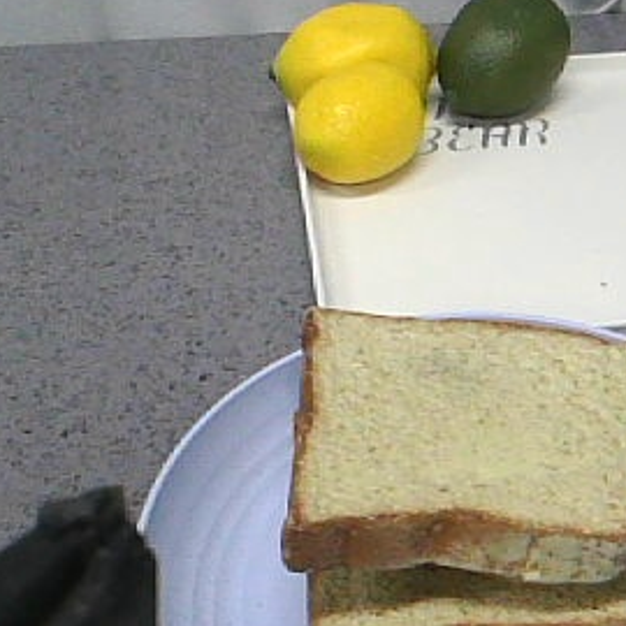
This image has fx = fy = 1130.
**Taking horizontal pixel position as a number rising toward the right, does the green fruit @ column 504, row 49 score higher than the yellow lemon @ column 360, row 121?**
Yes

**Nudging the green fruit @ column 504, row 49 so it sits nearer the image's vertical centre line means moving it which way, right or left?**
Left

